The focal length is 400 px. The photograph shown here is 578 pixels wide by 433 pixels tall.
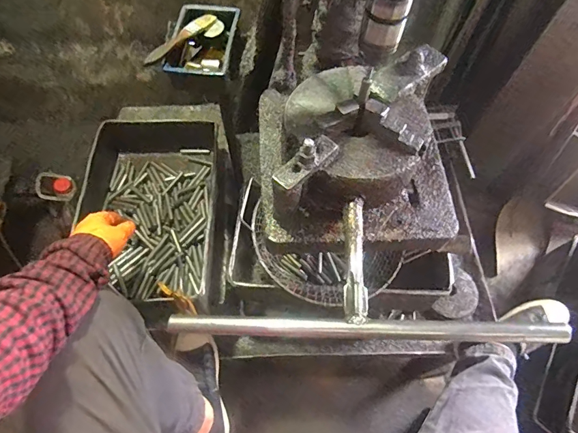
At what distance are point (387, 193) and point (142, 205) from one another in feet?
2.06

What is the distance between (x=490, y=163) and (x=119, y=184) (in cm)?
114.1

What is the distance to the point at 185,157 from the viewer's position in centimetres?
106.7

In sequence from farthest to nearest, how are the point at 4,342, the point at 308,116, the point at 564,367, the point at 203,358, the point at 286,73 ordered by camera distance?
the point at 564,367 → the point at 203,358 → the point at 286,73 → the point at 308,116 → the point at 4,342

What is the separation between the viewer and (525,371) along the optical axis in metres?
1.32

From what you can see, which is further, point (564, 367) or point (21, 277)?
point (564, 367)

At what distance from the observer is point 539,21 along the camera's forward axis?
110.3 cm

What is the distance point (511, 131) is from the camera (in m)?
1.25

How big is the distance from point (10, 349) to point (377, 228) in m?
0.45

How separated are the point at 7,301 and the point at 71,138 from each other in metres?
1.67

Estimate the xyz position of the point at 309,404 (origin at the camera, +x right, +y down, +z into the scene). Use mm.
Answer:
(70, 650, 1373)

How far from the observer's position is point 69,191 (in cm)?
129.5

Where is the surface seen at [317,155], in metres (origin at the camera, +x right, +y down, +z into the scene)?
(0.034, -0.071, 0.478)

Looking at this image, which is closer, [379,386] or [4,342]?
[4,342]

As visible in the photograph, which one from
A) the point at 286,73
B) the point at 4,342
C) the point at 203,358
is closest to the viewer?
the point at 4,342

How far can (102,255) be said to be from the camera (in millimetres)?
586

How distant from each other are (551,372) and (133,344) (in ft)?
4.22

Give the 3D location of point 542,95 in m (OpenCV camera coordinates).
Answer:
(0.694, -0.330, 1.113)

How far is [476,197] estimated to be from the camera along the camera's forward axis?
1.46 m

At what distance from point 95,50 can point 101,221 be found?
4.037 feet

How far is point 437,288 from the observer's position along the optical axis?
2.749ft

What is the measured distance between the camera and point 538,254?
5.556 feet

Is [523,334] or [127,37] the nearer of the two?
[523,334]
